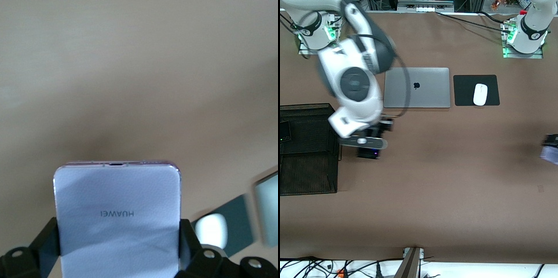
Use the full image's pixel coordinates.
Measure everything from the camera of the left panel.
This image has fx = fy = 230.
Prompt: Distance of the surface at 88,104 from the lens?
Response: 36.2 centimeters

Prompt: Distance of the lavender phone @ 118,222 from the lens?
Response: 13.0 centimeters

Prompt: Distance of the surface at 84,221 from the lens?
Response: 12.9 centimeters

